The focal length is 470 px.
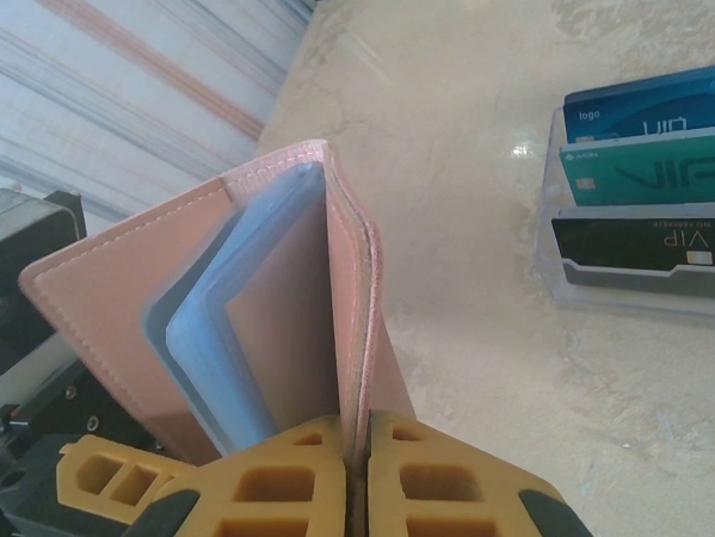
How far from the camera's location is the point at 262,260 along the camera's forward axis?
93 millimetres

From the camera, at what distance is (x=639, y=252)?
0.27m

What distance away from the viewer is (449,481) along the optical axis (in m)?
0.07

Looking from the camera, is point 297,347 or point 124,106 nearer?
point 297,347

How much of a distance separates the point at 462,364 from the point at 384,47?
1.391 ft

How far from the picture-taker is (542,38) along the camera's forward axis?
41.8 cm

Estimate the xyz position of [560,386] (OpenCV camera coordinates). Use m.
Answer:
(0.132, 0.076, 0.305)

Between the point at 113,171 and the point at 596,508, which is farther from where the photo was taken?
the point at 113,171

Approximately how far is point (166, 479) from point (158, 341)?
0.196 ft

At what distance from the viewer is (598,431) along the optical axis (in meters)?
0.28

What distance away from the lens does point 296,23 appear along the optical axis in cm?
81.0

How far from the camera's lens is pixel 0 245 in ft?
0.40

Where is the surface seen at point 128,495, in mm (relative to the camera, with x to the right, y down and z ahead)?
(-62, 62, 127)

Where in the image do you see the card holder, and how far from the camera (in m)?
(276, 282), 0.095 m

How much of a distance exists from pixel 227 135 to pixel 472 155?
48.1cm

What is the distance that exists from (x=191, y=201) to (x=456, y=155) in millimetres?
351

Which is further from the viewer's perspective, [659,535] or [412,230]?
[412,230]

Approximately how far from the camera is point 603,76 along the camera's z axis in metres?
0.36
